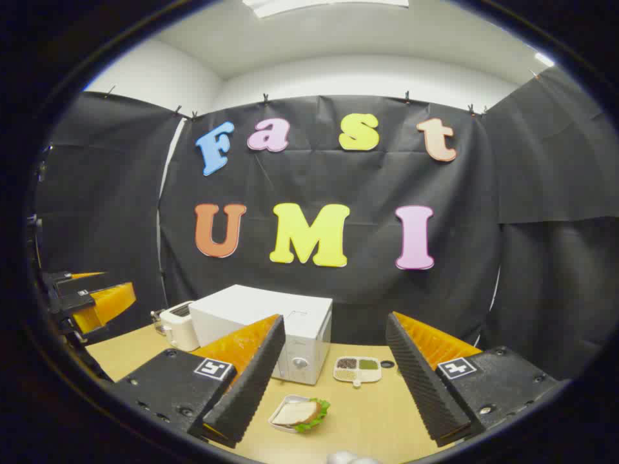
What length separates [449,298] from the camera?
723 millimetres

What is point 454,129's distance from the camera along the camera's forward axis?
2.413 ft

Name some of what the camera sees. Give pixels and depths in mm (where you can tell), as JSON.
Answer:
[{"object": "white toaster", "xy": [177, 325], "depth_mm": 515}, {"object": "small dark disc", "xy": [388, 364], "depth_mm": 541}, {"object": "small plate", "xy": [278, 423]}, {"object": "microwave oven", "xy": [305, 343], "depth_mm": 437}]

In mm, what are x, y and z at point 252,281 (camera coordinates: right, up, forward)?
(-285, -276, 965)

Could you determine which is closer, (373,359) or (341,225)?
(373,359)

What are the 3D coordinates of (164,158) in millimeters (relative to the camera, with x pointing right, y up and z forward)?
(-943, 535, 999)

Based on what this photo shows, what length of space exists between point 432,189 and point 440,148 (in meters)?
0.255

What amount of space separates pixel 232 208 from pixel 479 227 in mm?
1199

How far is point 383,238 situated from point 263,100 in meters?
1.136

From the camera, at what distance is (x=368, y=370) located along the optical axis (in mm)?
511

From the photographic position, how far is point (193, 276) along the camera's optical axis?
104.9cm

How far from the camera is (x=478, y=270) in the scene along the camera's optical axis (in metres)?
0.686

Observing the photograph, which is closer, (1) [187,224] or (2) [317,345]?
(2) [317,345]

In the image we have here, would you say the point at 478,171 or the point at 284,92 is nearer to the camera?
the point at 478,171

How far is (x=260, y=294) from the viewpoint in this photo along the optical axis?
739mm

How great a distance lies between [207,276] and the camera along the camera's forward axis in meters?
1.025

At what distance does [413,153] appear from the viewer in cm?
80.0

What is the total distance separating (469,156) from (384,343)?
111.4cm
